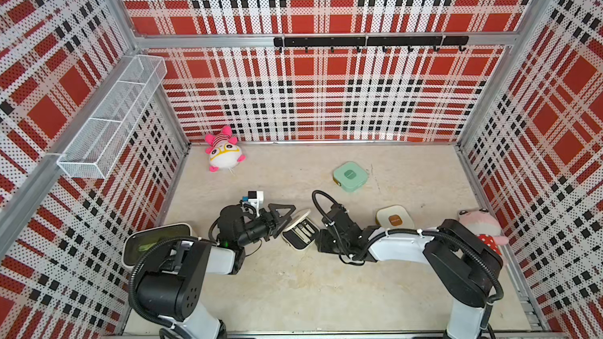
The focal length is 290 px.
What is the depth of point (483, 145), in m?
1.140
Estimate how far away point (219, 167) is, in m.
1.109
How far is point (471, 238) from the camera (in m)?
0.521
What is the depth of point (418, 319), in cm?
80.6
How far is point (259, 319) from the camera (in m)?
0.812
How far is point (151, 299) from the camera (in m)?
0.460
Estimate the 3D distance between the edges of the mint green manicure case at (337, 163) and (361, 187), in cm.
12.9
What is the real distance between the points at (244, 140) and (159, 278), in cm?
86.5
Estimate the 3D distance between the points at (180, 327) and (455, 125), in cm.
117.4
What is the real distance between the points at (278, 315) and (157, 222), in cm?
56.5
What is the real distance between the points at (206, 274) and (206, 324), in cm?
15.9
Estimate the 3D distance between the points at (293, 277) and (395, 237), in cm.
39.4
